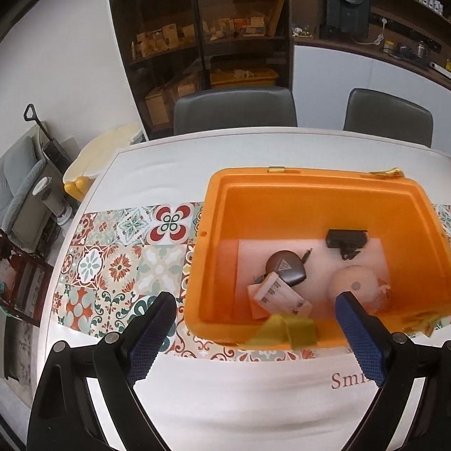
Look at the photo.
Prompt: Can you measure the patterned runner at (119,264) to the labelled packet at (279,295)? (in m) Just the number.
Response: 0.305

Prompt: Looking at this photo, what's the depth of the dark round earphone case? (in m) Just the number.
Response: 0.292

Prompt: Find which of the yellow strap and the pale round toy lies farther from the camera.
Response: pale round toy

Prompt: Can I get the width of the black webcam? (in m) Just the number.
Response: 0.049

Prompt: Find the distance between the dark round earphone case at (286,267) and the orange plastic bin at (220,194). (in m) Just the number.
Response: 0.133

